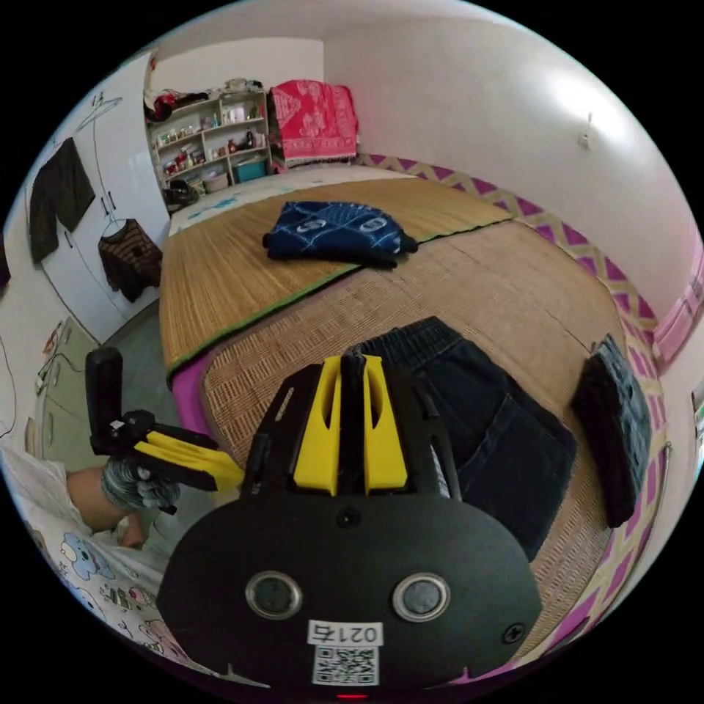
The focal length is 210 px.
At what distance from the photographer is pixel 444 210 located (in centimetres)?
84.0

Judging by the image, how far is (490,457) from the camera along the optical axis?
228mm

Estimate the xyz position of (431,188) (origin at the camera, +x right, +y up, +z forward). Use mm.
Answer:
(600, 1325, 1226)

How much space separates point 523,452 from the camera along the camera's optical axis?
0.232 m

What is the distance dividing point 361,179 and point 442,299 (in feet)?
4.897

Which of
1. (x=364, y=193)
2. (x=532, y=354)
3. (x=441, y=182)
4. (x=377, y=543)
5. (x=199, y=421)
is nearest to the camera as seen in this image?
(x=377, y=543)

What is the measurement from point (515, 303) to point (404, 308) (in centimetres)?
33.4

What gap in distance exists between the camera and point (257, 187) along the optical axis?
4.079 feet

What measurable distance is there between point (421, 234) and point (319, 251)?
0.392 metres

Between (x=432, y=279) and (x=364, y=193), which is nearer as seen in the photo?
(x=432, y=279)

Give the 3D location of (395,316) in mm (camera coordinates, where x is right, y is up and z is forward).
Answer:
(77, 79, 379)

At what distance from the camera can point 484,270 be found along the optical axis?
1.673 feet

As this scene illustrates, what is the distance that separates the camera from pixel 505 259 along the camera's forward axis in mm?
582

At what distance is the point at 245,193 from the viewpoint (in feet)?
3.700

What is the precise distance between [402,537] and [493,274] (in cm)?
67.9

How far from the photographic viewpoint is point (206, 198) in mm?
1308

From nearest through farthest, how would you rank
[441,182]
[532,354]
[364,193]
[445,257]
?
[532,354] < [445,257] < [364,193] < [441,182]

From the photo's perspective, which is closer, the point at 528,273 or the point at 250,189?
the point at 528,273

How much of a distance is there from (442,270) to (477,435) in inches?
16.45

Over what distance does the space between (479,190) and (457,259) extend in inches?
63.04

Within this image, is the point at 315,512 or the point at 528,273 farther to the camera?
the point at 528,273

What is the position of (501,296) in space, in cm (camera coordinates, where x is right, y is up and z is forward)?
(38.1, 16.0, 44.5)

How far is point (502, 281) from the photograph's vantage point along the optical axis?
48.7 cm
